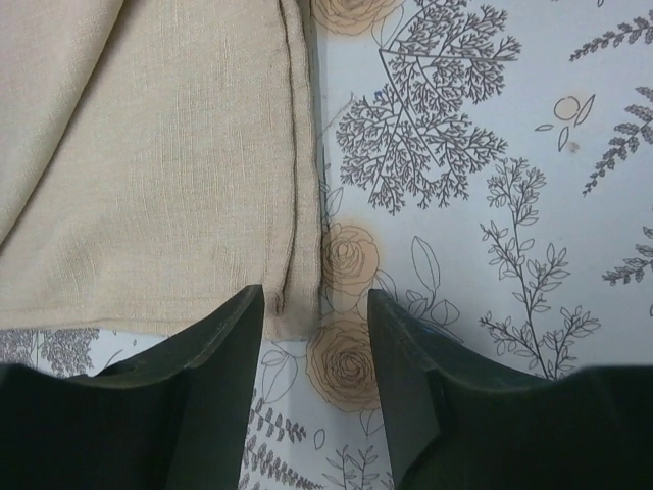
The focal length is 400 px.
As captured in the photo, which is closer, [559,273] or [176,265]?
[559,273]

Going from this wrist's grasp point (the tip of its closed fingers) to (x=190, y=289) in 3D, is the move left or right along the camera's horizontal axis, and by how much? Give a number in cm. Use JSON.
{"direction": "left", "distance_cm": 5.7}

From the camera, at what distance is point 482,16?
0.446 feet

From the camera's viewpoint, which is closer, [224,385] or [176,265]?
[224,385]

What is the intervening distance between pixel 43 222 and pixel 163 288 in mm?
90

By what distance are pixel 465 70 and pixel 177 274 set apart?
14.5 centimetres

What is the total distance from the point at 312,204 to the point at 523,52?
8.9 cm

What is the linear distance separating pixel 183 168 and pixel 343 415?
12.7 centimetres

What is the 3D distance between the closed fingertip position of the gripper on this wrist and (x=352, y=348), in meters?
0.027

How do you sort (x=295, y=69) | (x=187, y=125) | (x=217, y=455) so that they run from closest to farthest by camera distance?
1. (x=217, y=455)
2. (x=295, y=69)
3. (x=187, y=125)

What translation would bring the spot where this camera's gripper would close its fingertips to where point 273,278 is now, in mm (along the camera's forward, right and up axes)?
(16, -17, 6)

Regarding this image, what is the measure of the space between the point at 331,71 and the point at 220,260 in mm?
90

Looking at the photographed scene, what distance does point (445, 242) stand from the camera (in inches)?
5.59

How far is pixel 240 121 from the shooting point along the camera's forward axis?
0.554ft

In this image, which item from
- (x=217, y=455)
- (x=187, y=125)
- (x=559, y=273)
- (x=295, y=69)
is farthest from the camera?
(x=187, y=125)

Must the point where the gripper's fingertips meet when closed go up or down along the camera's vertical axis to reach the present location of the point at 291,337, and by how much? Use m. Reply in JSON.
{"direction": "down", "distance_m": 0.018}

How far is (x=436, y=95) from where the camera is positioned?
0.142 meters

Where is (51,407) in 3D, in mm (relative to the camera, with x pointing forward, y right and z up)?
(38, -26, -15)

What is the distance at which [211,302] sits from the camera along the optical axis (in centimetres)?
17.8

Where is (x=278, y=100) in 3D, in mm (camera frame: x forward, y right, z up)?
(162, -16, 60)

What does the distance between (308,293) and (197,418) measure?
0.090 meters

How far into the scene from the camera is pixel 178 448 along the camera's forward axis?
63 millimetres

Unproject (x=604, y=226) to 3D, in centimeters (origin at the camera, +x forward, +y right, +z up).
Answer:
(12.5, 9.0, 0.7)

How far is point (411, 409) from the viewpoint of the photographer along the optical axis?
3.22 inches

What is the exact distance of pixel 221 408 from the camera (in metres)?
0.090

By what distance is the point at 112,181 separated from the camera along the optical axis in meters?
0.197

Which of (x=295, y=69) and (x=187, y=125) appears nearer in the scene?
(x=295, y=69)
